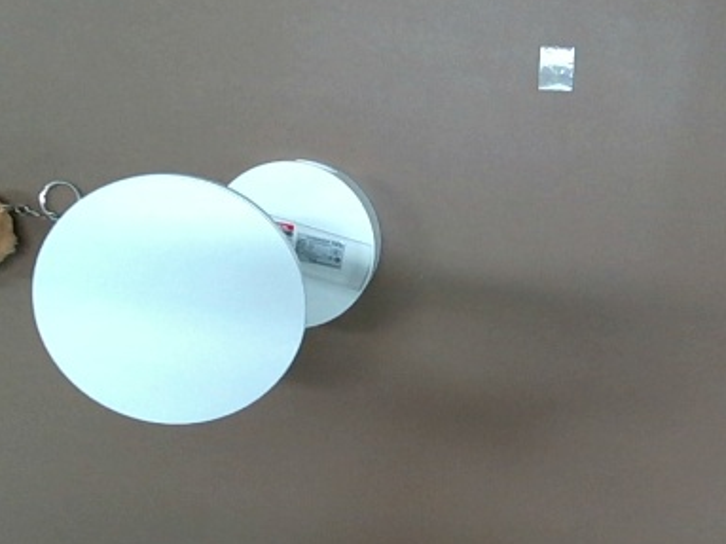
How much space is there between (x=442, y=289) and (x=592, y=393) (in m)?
0.14

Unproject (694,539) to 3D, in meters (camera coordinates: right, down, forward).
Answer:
(0.267, 0.216, 0.553)

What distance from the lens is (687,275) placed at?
51.9cm

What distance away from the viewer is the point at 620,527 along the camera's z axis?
0.56 metres

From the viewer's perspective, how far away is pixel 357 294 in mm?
522

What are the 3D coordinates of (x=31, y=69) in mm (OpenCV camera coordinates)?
(-231, -142, 556)

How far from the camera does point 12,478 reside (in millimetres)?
617

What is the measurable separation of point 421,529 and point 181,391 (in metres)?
0.30

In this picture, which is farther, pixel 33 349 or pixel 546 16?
pixel 33 349

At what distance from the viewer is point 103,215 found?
0.33m

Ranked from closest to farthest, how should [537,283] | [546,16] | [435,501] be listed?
[546,16]
[537,283]
[435,501]

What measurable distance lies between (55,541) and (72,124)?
33.4 centimetres

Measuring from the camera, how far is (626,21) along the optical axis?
0.49 meters

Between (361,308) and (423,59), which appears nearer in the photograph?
(423,59)

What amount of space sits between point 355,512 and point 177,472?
145mm

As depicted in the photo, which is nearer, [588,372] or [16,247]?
[588,372]

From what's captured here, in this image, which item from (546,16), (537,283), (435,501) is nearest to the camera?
(546,16)

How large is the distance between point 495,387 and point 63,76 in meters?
0.38

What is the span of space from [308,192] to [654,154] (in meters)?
0.25

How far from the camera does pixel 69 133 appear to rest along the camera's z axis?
561mm

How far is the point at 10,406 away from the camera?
0.61 meters

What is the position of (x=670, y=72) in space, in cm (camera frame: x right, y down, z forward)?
(21.5, -14.0, 49.6)

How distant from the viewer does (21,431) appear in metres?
0.61
